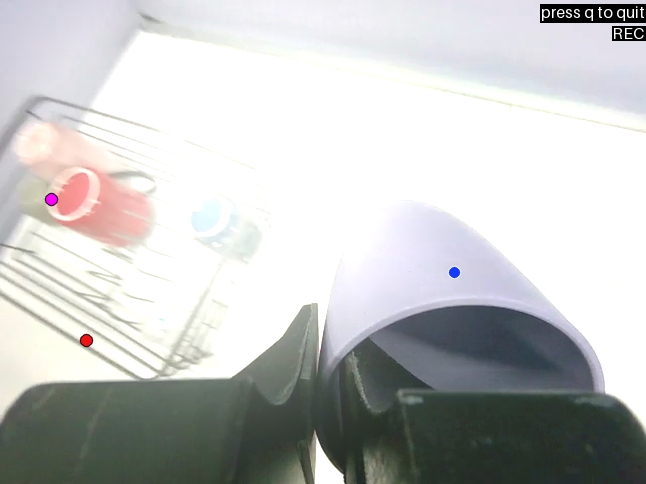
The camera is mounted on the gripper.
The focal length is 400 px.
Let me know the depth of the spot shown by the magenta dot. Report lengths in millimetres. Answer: 478
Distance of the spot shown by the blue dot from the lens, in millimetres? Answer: 104
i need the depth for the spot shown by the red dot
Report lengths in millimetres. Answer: 537
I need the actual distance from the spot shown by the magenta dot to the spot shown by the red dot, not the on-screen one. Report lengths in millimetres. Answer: 195
